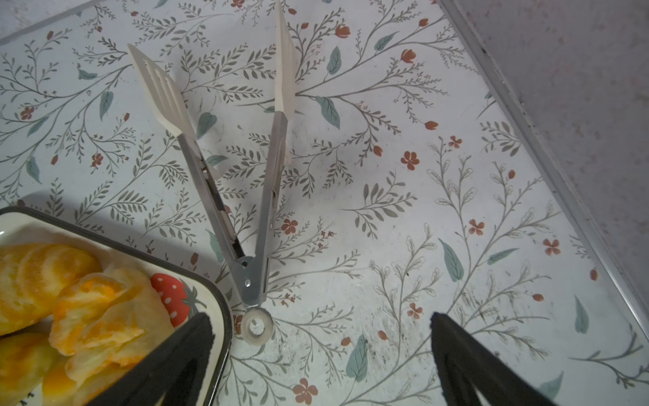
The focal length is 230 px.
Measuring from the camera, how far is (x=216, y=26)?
25.9 cm

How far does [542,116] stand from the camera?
25.1 centimetres

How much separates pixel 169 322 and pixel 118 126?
0.654 feet

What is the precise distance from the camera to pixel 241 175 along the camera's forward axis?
0.225m

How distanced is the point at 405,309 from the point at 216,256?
17.5cm

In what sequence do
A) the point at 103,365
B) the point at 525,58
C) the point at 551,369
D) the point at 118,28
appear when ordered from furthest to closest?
the point at 118,28
the point at 525,58
the point at 551,369
the point at 103,365

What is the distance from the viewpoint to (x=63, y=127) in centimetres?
24.6

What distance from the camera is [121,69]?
0.256m

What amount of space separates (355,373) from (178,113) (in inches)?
10.41

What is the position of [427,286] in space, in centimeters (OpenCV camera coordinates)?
(9.1, 7.2, 19.5)

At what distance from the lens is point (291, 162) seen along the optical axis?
0.732 ft

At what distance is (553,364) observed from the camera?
179mm

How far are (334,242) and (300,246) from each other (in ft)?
0.103

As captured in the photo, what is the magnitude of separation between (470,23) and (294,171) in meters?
0.293

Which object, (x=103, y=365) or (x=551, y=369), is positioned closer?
(x=103, y=365)

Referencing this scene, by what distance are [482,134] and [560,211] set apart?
9.0 cm

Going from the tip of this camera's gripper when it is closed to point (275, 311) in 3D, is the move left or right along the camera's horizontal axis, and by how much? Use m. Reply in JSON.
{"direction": "left", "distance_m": 0.040}

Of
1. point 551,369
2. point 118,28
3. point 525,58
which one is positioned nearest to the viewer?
point 551,369

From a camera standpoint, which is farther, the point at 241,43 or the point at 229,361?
the point at 241,43

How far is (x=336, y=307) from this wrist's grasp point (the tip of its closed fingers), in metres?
0.110

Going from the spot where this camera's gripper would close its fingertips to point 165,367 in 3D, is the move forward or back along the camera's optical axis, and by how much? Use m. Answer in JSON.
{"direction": "back", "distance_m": 0.025}

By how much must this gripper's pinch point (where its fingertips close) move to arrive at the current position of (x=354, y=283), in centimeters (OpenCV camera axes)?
(2.9, 2.0, 10.5)

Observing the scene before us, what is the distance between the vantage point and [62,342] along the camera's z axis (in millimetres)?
158

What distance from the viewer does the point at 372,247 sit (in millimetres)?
204

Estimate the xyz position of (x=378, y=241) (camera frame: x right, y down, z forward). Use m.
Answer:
(0.051, 0.037, 0.204)

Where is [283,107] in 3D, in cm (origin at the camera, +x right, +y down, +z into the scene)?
(-3.3, -7.1, 19.0)
